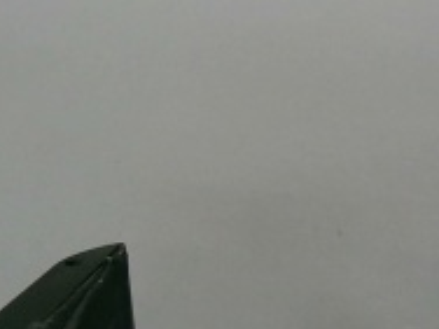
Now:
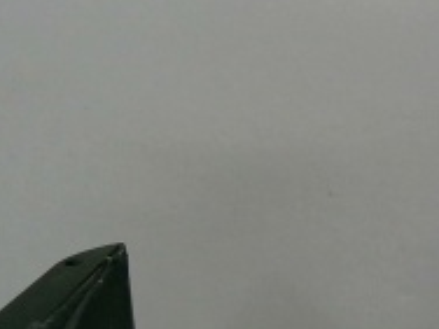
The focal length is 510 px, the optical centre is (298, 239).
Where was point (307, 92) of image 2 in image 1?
[316, 137]
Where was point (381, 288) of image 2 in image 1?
[387, 317]
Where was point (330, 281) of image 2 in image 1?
[339, 312]
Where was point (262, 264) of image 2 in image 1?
[277, 298]
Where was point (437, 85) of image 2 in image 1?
[437, 125]
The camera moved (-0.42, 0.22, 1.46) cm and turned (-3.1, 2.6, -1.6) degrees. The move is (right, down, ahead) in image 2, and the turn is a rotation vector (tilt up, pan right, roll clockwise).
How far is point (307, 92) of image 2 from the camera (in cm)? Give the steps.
Match in image 1: (316, 137)
Lens distortion: small
Without the rotation = (316, 137) rotated by (3.1, -2.6, 1.6) degrees = (296, 108)
Parallax in y = 108 − 92 = 16 px
Pixels from centre = 108 − 239 = -131 px
Depth = (focal length × move down − pixels from centre × move ahead) / parallax = (510 × 0.22 − (-131) × 1.46) / 16 = (112.2 − (-191.26)) / 16 = 303.46 / 16 = 19.0 cm
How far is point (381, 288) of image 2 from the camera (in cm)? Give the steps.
Match in image 1: (387, 317)
Lens distortion: small
Without the rotation = (387, 317) rotated by (3.1, -2.6, 1.6) degrees = (361, 291)
Parallax in x = 361 − 381 = -20 px
Pixels from centre = 361 − 298 = 63 px
Depth = (focal length × move right − pixels from centre × move ahead) / parallax = (510 × (-0.42) − 63 × 1.46) / (-20) = (-214.2 − 91.98) / (-20) = -306.18 / (-20) = 15.3 cm
